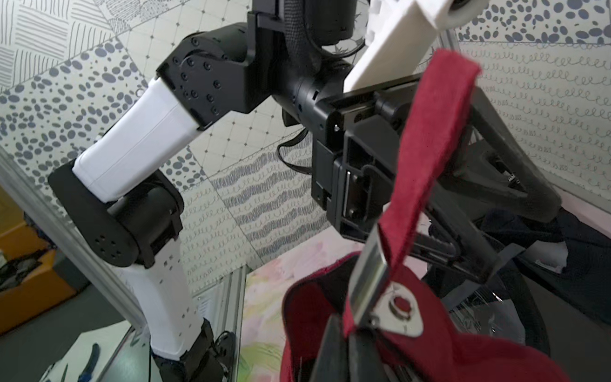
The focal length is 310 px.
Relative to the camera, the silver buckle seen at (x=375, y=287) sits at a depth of 8 cm.
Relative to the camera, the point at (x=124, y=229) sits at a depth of 38 cm.
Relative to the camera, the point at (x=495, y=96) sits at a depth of 68 cm.
